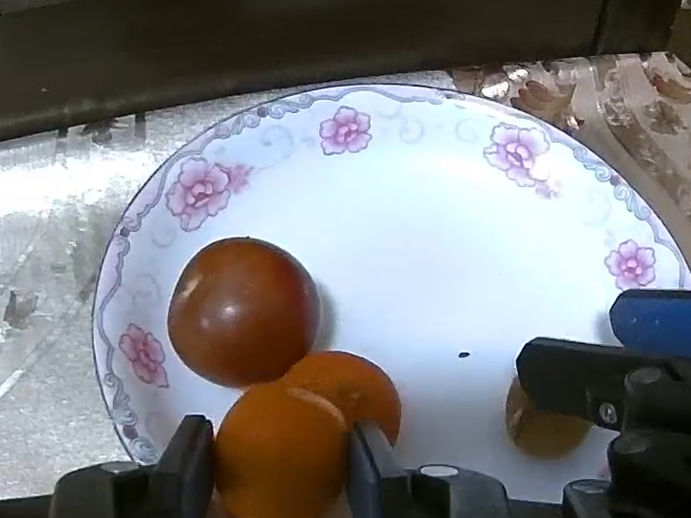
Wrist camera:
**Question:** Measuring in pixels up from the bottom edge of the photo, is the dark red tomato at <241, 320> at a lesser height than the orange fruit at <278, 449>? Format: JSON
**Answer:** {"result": "no"}

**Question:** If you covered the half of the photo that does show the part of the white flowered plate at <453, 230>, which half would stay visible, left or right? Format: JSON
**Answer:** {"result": "left"}

